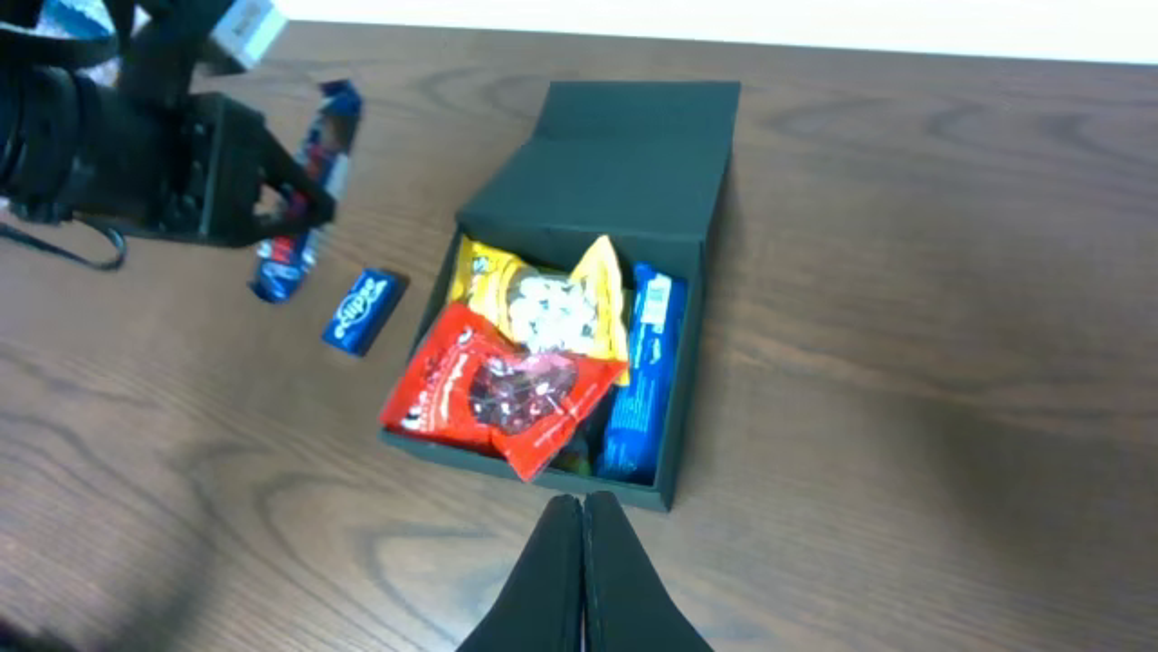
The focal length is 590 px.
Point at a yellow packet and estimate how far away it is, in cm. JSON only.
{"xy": [556, 314], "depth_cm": 44.4}
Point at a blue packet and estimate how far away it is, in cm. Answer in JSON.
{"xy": [634, 435], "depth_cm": 40.3}
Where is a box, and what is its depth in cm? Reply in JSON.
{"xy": [617, 169], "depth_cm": 52.4}
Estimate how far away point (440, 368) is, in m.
0.422
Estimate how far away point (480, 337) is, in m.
0.440
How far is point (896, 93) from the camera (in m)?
0.538
